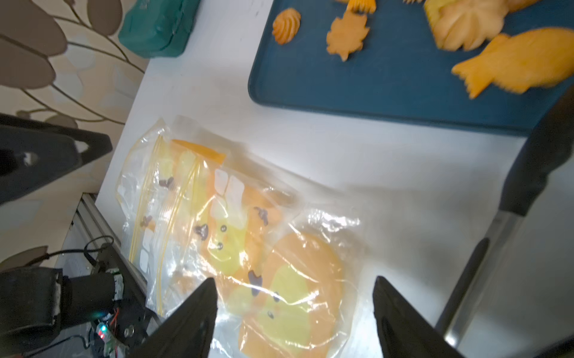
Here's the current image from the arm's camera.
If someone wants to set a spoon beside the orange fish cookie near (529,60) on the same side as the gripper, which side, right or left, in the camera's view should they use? left
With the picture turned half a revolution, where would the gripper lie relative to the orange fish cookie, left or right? right
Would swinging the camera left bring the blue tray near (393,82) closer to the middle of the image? no
